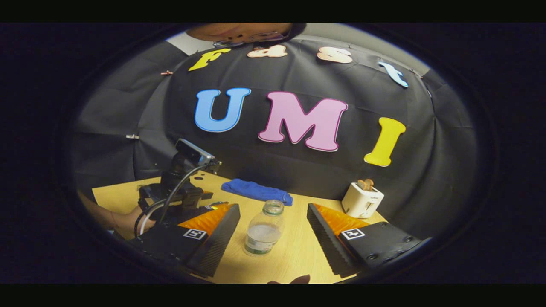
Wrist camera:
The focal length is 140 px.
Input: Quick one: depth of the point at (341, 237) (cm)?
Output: 7.2 cm.
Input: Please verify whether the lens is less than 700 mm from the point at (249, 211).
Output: Yes.
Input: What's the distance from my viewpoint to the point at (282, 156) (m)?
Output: About 0.712 m from the camera.
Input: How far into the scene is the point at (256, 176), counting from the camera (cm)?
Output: Maybe 76.8 cm.
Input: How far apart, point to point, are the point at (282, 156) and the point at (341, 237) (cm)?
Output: Estimated: 64.3 cm.
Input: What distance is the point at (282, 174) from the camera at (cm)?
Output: About 74.2 cm.
